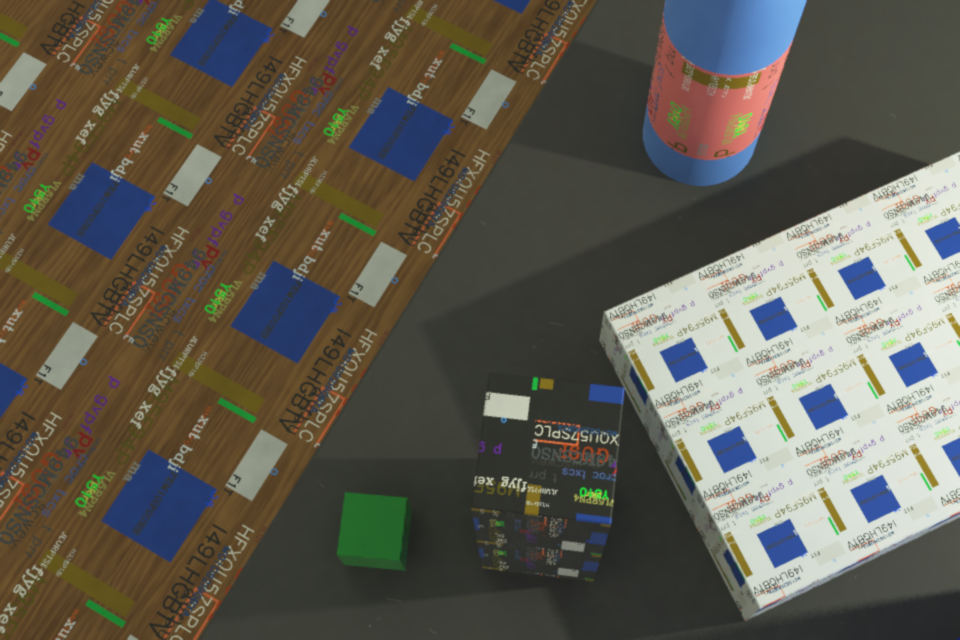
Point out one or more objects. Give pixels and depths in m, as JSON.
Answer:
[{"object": "cube", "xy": [374, 531], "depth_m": 0.823}]

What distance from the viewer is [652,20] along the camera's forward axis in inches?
38.27

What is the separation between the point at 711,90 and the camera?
80.8 centimetres

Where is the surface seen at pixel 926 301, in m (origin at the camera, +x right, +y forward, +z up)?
(0.268, 0.839, 0.011)

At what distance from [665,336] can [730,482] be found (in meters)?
0.10

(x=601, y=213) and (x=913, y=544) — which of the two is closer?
(x=913, y=544)

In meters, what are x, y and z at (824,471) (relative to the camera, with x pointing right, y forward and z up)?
(0.199, 0.808, -0.087)

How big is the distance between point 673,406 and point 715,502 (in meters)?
0.06

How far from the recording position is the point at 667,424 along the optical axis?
820 mm

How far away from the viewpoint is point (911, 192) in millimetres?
863

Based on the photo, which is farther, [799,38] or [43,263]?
[43,263]

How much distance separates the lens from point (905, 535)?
0.79m

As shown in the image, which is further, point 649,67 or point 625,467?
point 649,67

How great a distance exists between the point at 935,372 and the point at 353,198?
950 millimetres

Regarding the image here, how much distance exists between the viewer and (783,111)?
94.6 cm

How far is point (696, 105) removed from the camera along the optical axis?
32.68 inches

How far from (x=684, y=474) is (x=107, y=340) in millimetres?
962

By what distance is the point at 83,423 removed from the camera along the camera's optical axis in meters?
1.58
